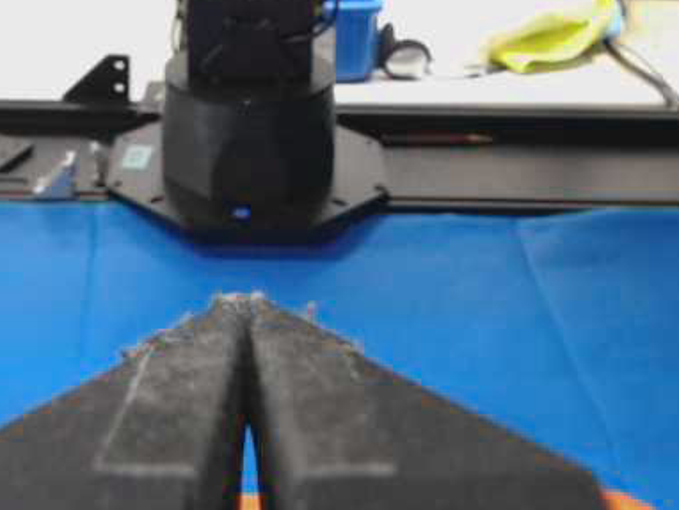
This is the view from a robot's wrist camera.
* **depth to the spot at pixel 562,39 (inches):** 50.5
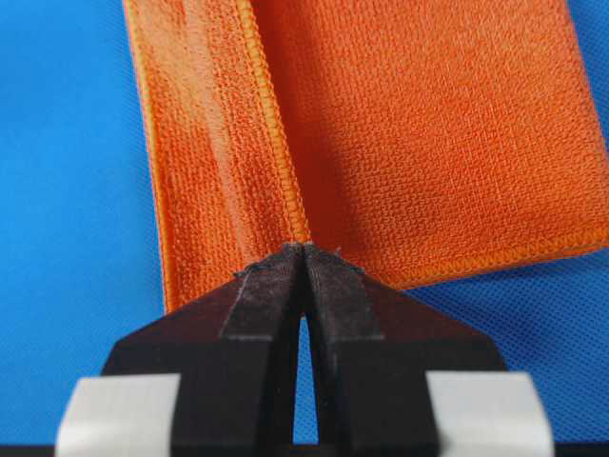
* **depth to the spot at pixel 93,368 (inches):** 3.1
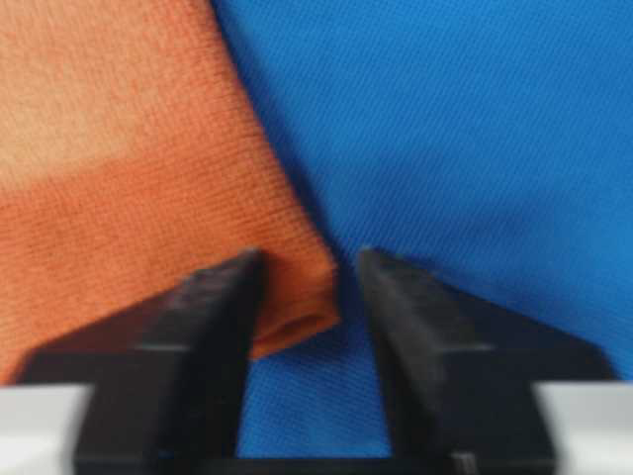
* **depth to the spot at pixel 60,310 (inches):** 6.2
